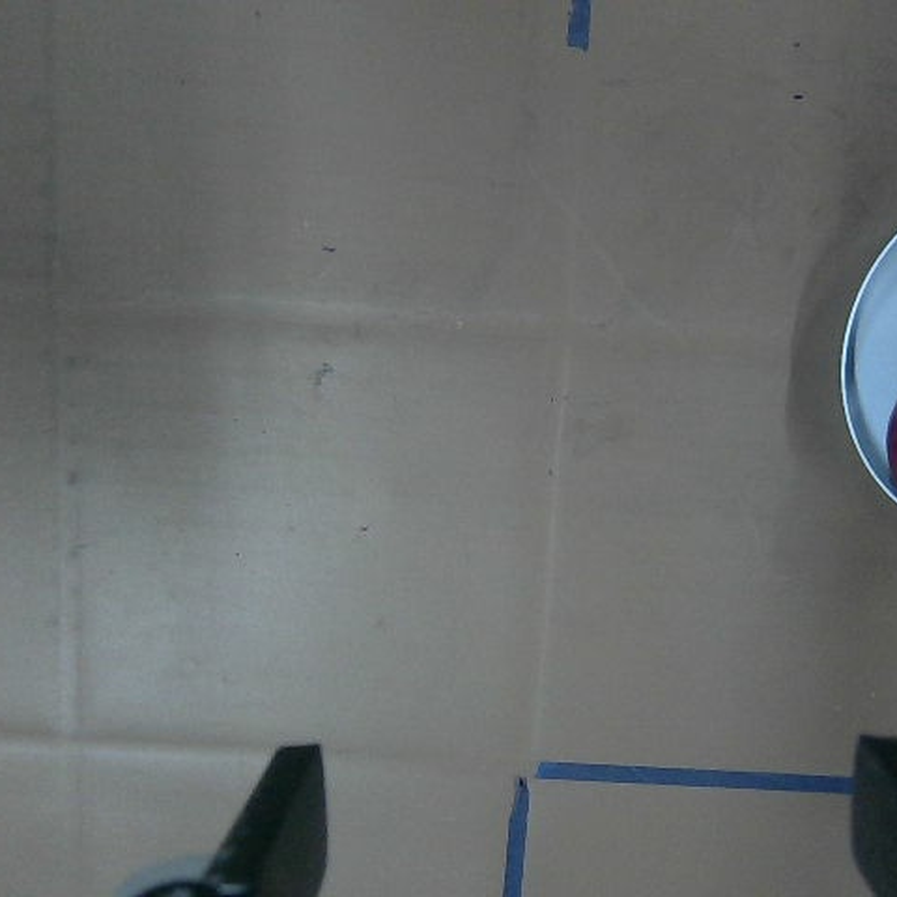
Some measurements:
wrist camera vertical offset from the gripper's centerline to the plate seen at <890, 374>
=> 6.7 cm up.
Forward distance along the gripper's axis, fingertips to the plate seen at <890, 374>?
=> 28.4 cm.
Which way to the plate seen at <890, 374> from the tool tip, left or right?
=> Right.
